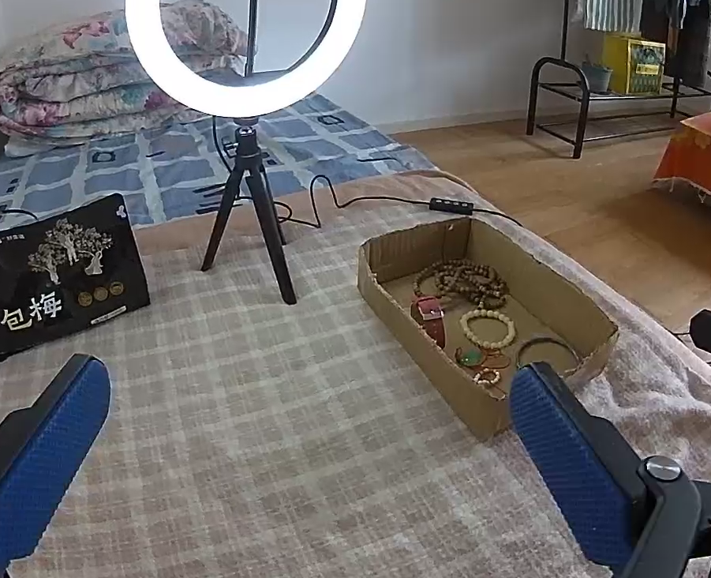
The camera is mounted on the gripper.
the spot at (217, 401) distance to camera (centimetres) ... 43
the spot at (31, 472) distance to camera (centimetres) ... 7
the spot at (411, 65) distance to camera (centimetres) ... 191
